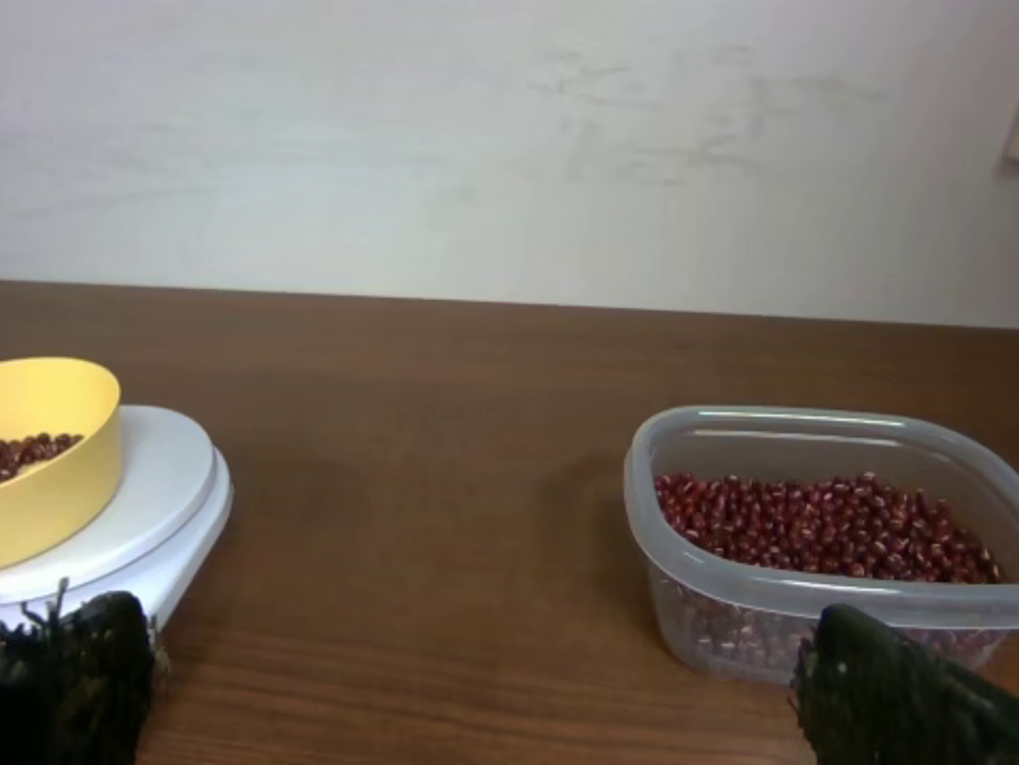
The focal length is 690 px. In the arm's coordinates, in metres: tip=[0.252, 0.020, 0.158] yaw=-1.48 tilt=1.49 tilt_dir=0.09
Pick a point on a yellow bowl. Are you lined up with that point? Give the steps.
Yellow bowl: pixel (11, 400)
Going straight down, the gripper lands: below the image
Gap right in the image: about -0.242 m
Gap up in the image: about 0.231 m
Image right, in the arm's axes = (cos(yaw), sin(yaw)) = (cos(-1.48), sin(-1.48)) = (0.091, -0.996)
Image up, in the arm's axes = (-sin(yaw), cos(yaw)) = (0.996, 0.091)
Move = gap right * image right + gap up * image up = -0.242 * (0.091, -0.996) + 0.231 * (0.996, 0.091) = (0.208, 0.262) m
Target = tip + move = (0.252, 0.020) + (0.208, 0.262) = (0.460, 0.282) m
Length of the move = sqrt(0.208^2 + 0.262^2) = 0.335 m
Lined up (within 0.02 m)? 0.335 >= 0.02, so no
